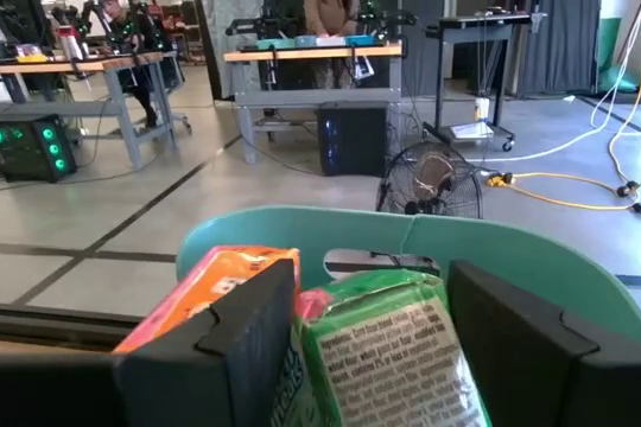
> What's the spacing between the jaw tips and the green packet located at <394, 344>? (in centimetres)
2.0
